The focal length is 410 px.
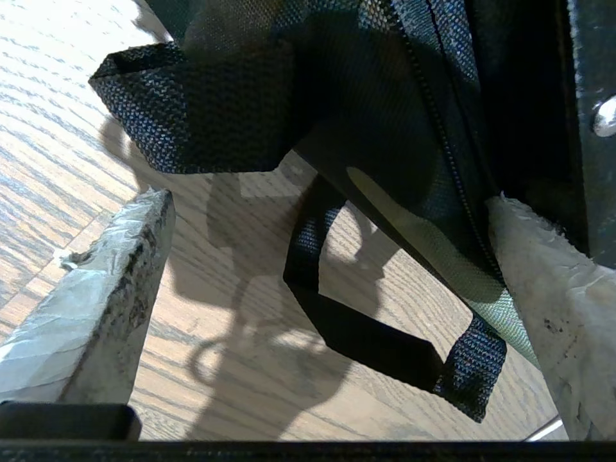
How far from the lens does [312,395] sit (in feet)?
1.221

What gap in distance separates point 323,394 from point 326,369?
0.119 ft

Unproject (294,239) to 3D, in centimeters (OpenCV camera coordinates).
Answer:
(-0.9, 0.5, 25.8)

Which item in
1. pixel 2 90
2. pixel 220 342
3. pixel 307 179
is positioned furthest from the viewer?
pixel 220 342

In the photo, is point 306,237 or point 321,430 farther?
point 321,430

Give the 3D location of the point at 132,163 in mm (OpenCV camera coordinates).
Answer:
(-96, -37, 223)

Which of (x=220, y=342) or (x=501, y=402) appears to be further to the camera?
(x=501, y=402)

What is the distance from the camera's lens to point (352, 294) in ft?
1.022

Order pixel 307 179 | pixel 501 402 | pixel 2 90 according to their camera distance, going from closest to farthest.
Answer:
pixel 2 90, pixel 307 179, pixel 501 402

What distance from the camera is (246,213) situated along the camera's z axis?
25.5 cm

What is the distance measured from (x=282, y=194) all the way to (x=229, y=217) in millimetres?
36

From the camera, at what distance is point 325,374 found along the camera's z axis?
35.8 centimetres

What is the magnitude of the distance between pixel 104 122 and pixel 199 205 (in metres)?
0.067

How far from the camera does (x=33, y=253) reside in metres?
0.239

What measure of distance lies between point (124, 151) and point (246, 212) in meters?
0.077

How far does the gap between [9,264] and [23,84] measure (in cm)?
11.0

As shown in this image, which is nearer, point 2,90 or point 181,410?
point 2,90

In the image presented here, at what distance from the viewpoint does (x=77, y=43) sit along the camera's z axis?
18.7 centimetres

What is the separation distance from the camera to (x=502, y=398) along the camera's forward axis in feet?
1.449

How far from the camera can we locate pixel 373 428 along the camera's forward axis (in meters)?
0.405

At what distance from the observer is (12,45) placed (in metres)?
0.182

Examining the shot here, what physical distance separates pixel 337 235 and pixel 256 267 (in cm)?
5.9

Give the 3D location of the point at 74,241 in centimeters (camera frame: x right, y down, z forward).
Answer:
(-13.8, 0.6, 24.0)
